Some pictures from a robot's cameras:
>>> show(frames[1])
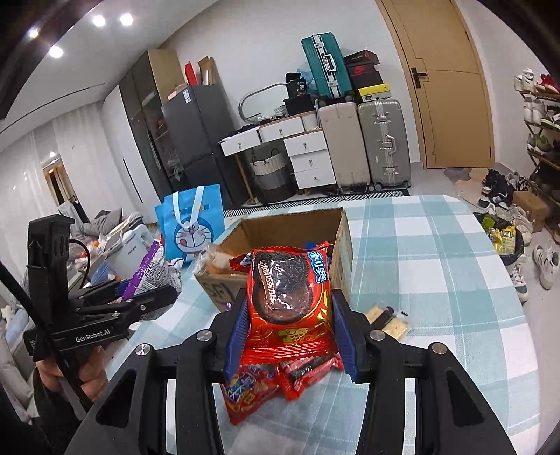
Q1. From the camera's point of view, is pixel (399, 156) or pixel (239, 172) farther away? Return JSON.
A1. {"value": "pixel (239, 172)"}

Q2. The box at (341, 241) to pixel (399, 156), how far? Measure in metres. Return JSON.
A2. {"value_m": 1.72}

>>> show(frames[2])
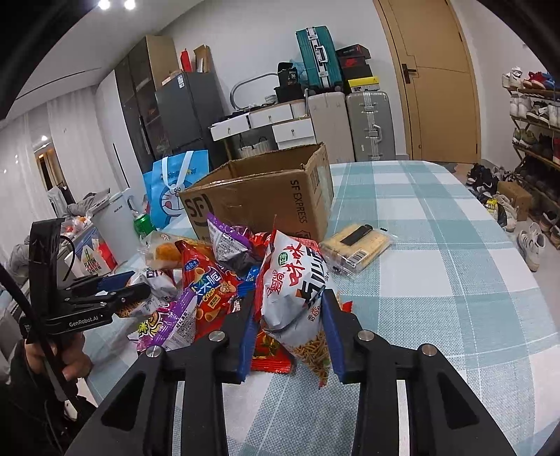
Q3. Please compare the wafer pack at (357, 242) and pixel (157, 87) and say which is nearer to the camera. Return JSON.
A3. {"value": "wafer pack at (357, 242)"}

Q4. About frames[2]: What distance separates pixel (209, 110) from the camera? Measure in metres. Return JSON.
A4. {"value_m": 2.05}

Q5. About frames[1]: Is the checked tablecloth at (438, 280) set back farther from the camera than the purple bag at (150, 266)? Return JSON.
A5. {"value": true}

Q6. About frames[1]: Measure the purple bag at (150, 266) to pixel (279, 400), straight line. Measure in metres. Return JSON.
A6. {"value_m": 0.20}

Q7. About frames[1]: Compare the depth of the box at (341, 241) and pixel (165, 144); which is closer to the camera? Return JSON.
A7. {"value": "box at (341, 241)"}

